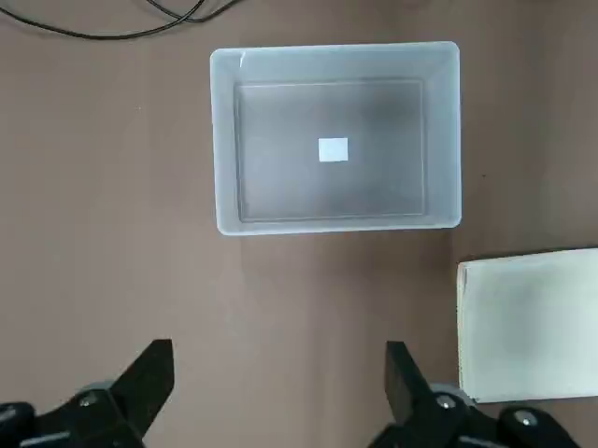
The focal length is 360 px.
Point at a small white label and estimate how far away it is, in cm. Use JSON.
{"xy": [333, 149], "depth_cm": 56.8}
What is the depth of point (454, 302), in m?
0.58
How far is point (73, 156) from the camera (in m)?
0.57
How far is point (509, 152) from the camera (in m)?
0.57
